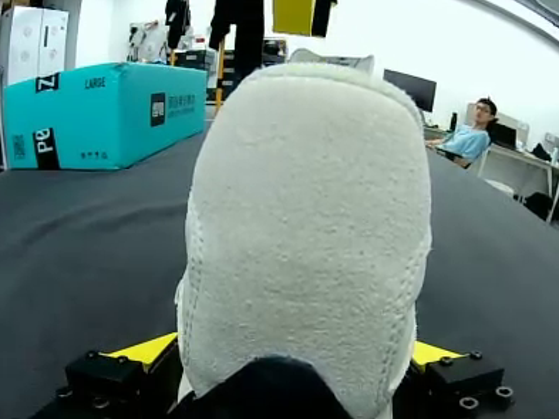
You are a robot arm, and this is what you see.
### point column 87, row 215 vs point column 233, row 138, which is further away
point column 87, row 215

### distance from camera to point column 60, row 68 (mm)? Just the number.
2348

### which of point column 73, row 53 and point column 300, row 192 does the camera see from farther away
point column 73, row 53

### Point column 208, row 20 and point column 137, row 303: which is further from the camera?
point column 208, row 20

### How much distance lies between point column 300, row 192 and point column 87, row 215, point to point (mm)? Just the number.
266

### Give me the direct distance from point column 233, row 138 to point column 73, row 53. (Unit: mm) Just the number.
3660

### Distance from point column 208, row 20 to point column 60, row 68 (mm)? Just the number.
1726

